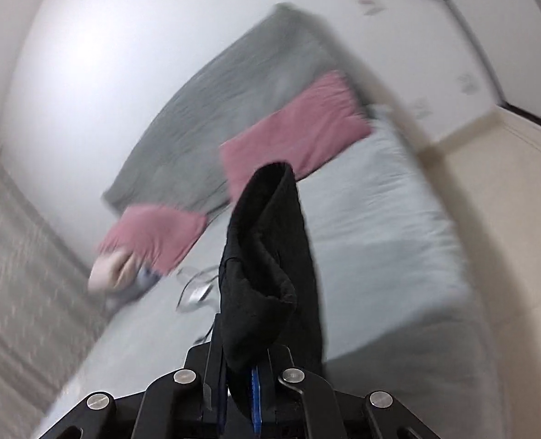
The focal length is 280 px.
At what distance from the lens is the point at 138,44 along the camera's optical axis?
1258 mm

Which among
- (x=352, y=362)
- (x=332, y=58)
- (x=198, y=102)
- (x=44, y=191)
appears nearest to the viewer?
(x=352, y=362)

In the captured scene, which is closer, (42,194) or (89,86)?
(89,86)

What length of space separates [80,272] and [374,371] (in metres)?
2.648

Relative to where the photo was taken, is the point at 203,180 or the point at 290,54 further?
the point at 203,180

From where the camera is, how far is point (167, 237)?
4.667ft

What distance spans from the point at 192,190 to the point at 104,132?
78.7 centimetres

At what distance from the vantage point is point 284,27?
105.3 cm

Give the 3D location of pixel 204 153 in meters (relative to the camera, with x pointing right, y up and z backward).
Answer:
(-0.337, 0.350, -1.424)

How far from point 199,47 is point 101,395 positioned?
5.020ft

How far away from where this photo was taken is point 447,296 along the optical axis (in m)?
0.255

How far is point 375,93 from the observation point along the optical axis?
1179mm

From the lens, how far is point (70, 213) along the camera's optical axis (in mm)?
2049

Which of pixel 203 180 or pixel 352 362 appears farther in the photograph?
pixel 203 180

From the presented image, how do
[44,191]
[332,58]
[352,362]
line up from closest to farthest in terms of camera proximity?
[352,362]
[332,58]
[44,191]

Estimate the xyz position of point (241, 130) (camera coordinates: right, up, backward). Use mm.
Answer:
(-131, 433, -1311)

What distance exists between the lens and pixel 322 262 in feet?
1.596

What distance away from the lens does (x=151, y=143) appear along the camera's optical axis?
1520mm

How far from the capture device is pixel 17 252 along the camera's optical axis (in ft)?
5.620

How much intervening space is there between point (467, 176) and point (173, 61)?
5.041 ft

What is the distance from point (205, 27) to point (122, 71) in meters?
0.592

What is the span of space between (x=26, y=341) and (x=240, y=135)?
7.225 ft

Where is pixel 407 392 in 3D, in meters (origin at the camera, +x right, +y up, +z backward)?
(0.127, -0.148, -0.195)
